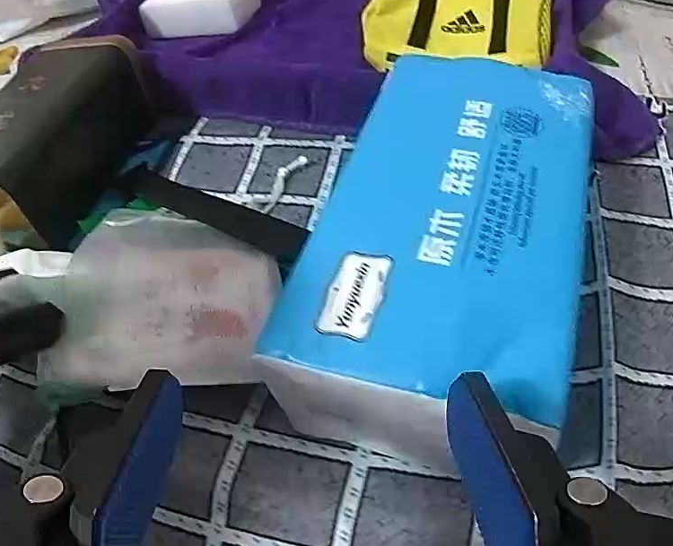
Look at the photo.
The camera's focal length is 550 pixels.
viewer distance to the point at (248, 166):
284 mm
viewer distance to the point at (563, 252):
153 mm
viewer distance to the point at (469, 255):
155 mm
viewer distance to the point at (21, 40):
462 mm
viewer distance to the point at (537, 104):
192 mm
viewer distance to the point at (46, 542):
65 mm
